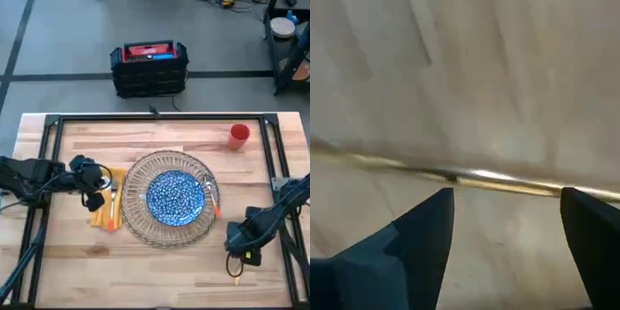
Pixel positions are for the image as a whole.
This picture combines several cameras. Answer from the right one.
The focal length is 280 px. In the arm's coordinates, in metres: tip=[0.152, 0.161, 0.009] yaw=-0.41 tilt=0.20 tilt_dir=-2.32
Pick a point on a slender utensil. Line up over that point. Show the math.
Slender utensil: at (473, 176)
Spot straight below the gripper: (517, 185)
Offset right in the image ~ -0.019 m
Offset up in the image ~ 0.005 m
Image right, in the arm's axes = (cos(yaw), sin(yaw)) = (cos(-0.41), sin(-0.41)) = (0.917, -0.399)
Image up, in the arm's axes = (-sin(yaw), cos(yaw)) = (0.399, 0.917)
Move = offset right * image right + offset up * image up = -0.019 * (0.917, -0.399) + 0.005 * (0.399, 0.917) = (-0.015, 0.012) m
Goal = tip + move = (0.152, 0.161) + (-0.015, 0.012) = (0.137, 0.173) m
Distance to move = sqrt((-0.015)**2 + 0.012**2) = 0.019 m
Already lined up (within 0.02 m)? 0.019 < 0.02, so yes
